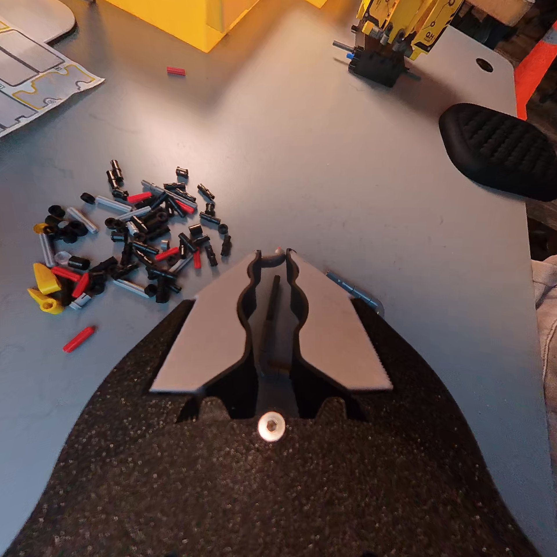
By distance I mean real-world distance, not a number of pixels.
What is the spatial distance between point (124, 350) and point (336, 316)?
5.03 inches

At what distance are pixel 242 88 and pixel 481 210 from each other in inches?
11.62

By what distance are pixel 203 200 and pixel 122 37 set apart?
19.8 cm

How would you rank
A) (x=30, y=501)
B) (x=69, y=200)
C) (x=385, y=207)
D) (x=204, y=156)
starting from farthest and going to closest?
1. (x=385, y=207)
2. (x=204, y=156)
3. (x=69, y=200)
4. (x=30, y=501)

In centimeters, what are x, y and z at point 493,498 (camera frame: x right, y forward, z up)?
(4.2, 4.5, -4.3)

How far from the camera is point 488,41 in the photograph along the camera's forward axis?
0.453 meters

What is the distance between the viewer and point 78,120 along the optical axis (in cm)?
18.4

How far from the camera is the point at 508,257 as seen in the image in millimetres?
250

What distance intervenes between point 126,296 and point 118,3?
1.013 feet

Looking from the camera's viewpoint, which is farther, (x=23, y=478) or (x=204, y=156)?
(x=204, y=156)

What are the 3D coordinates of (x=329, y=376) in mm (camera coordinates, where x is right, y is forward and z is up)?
(15, 67, -28)

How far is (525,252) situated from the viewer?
260mm

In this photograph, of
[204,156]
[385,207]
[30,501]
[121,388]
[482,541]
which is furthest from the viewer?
[385,207]

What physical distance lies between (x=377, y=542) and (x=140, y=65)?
337mm

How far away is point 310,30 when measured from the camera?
0.312 metres

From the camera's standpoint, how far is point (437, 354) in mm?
189

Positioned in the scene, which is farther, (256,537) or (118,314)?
(118,314)

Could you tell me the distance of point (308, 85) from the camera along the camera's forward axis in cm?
27.2

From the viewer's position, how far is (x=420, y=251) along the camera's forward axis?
0.732 ft

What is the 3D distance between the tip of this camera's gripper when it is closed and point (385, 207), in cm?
14.5

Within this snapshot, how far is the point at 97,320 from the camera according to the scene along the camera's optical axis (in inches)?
5.56

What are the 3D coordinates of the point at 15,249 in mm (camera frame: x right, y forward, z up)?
(-161, 143, 18)

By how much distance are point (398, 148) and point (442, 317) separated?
0.642 ft

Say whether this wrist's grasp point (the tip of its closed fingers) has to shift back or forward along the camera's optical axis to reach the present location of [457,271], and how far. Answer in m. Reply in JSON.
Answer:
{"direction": "forward", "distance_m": 0.073}

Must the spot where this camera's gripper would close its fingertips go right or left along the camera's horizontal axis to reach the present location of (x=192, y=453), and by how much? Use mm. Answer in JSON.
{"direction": "left", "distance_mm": 18}

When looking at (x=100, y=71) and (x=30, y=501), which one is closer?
(x=30, y=501)

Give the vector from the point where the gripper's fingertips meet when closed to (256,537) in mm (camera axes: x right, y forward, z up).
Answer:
(-4, -115, -57)
